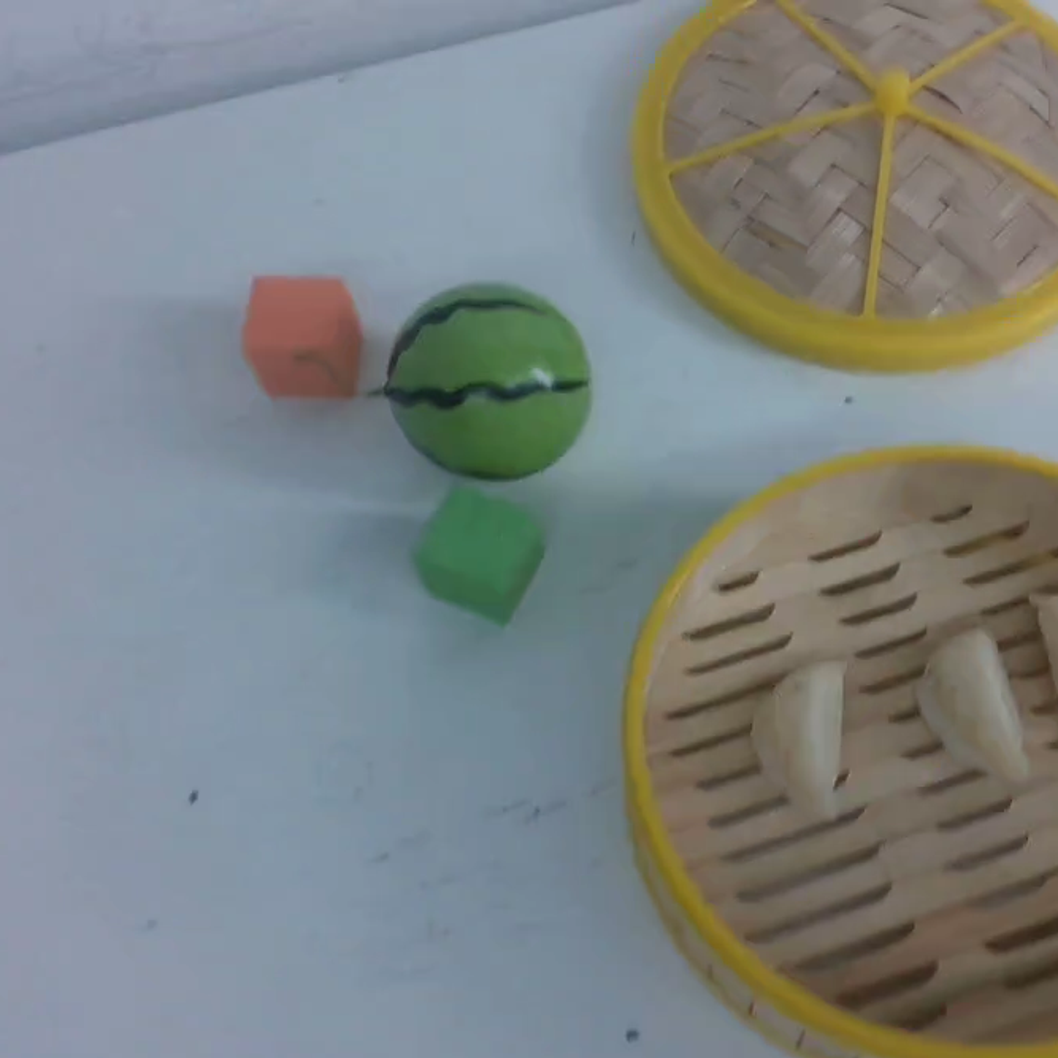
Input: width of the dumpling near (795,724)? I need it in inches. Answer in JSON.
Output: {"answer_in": 1.2}
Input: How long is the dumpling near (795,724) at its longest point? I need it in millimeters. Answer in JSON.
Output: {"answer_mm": 47}
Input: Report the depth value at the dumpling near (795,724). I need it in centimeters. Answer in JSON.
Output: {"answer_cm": 48.5}
